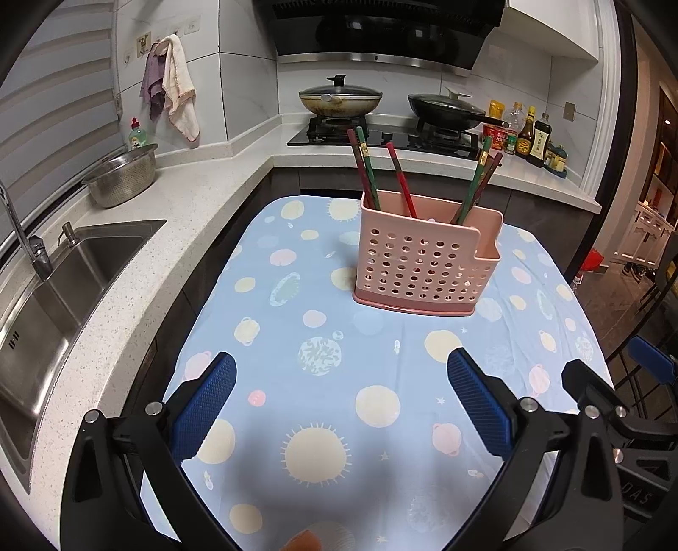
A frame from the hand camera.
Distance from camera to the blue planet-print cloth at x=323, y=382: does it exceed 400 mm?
no
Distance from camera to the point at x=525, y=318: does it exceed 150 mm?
yes
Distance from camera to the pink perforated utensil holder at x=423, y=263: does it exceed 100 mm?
yes
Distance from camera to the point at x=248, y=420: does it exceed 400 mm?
no
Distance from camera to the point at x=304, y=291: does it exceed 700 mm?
no
